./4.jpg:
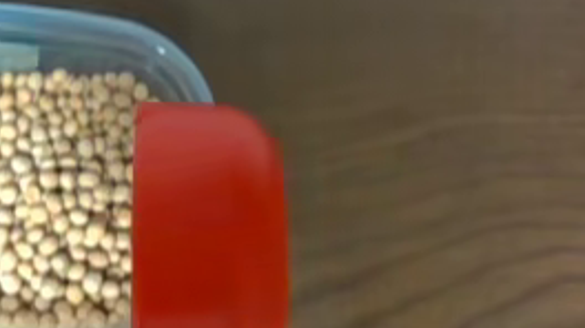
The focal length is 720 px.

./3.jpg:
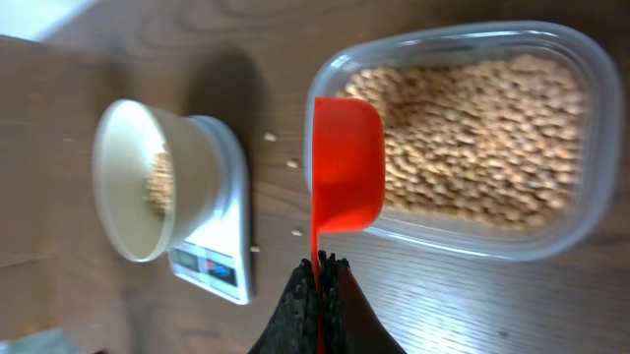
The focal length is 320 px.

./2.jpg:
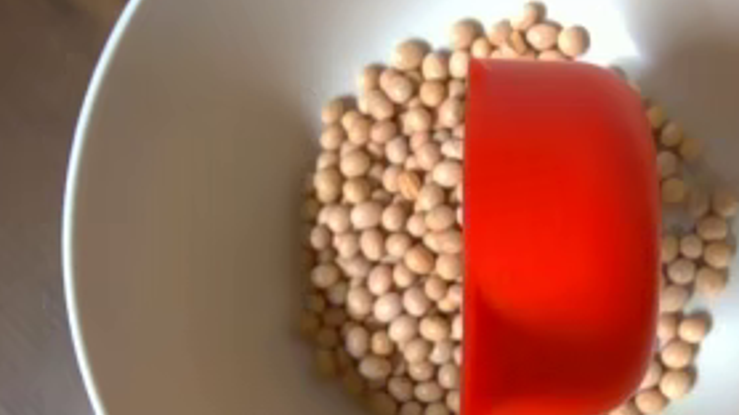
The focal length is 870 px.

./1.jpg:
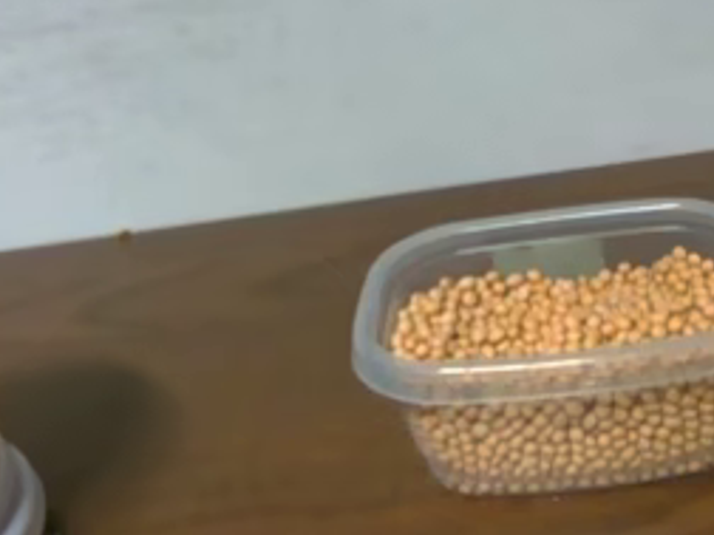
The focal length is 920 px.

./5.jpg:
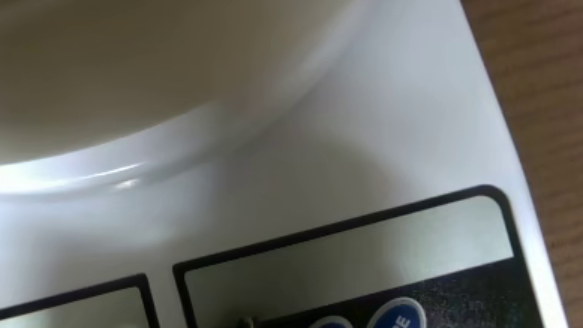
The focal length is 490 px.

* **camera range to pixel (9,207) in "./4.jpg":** 231 millimeters
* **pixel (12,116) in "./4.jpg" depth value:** 241 millimeters
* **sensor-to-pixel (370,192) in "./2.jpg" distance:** 224 millimeters
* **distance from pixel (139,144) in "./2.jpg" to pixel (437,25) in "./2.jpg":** 80 millimeters
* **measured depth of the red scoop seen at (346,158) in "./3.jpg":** 117 millimeters
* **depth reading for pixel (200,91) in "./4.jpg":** 251 millimeters
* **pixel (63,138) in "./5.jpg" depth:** 92 millimeters
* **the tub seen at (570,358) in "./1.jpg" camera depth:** 299 millimeters
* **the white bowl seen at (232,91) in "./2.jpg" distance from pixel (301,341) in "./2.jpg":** 66 millimeters
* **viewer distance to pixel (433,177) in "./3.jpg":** 201 millimeters
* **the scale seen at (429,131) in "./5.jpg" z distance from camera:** 103 millimeters
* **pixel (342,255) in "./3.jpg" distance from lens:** 301 millimeters
